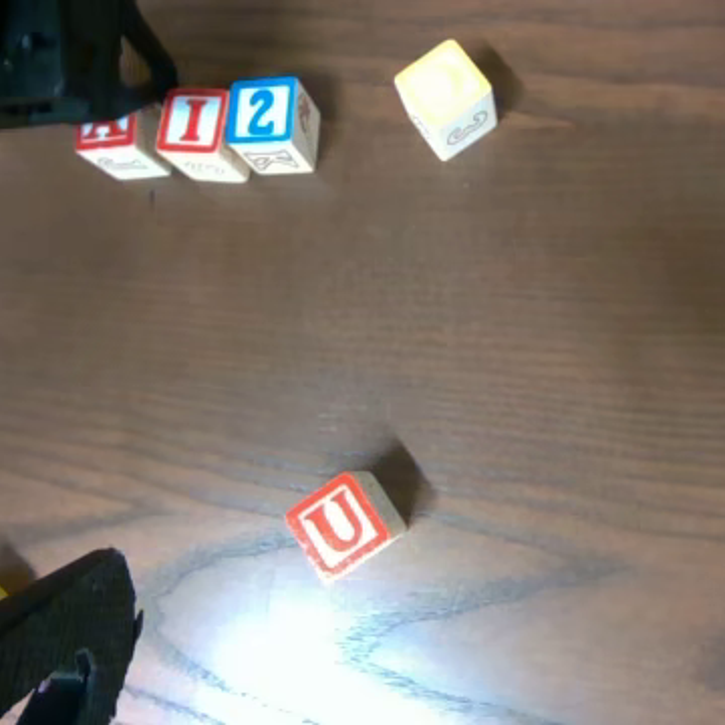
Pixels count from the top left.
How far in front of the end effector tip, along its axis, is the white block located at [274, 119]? Measured along the approach axis, the fingertips are short of the white block located at [274, 119] by 8 in.
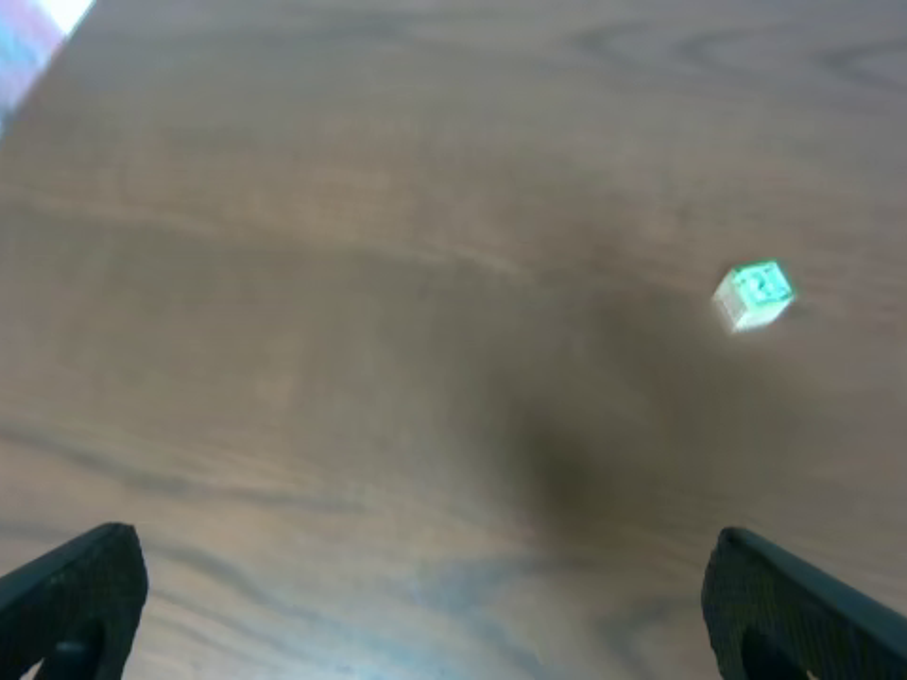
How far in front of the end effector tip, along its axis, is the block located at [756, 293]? Measured along the approach axis, the fingertips are short of the block located at [756, 293] by 11 in.
